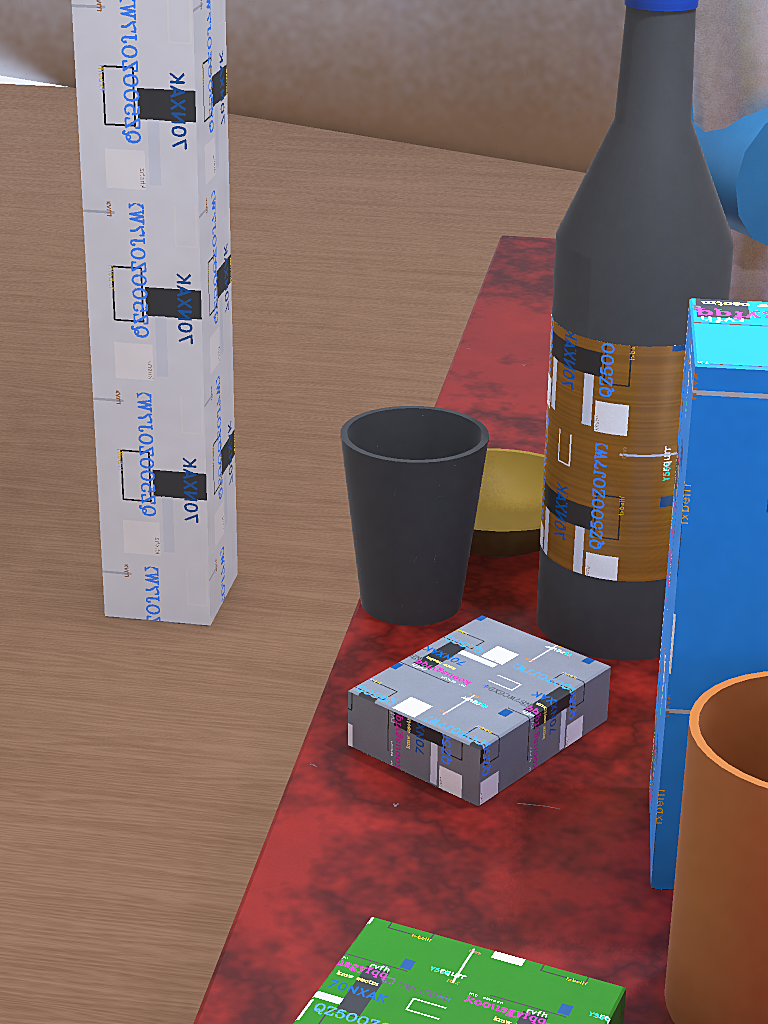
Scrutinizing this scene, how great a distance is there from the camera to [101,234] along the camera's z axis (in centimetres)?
228.6

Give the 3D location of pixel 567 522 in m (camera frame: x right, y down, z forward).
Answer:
(0.081, 0.005, 0.857)

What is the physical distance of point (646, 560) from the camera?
851 mm

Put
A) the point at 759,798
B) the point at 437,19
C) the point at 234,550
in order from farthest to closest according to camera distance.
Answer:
the point at 437,19, the point at 234,550, the point at 759,798

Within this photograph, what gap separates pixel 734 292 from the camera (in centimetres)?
115.1

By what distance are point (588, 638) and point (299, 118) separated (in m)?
4.240

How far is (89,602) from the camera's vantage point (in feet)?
8.350

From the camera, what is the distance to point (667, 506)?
0.842 metres

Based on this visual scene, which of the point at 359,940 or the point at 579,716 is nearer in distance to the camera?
the point at 359,940

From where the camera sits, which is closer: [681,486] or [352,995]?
[352,995]

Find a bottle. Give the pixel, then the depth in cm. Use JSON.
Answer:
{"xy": [626, 347], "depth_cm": 81.0}

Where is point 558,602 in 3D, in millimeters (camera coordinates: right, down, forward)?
(79, 41, 877)

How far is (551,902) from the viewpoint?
2.316 ft

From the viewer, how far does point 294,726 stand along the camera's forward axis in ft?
7.434

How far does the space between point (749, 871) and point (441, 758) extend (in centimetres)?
19.4

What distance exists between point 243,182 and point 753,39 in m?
3.454

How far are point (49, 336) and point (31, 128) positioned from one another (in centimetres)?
159.0

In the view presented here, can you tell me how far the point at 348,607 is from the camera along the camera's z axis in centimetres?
254.1
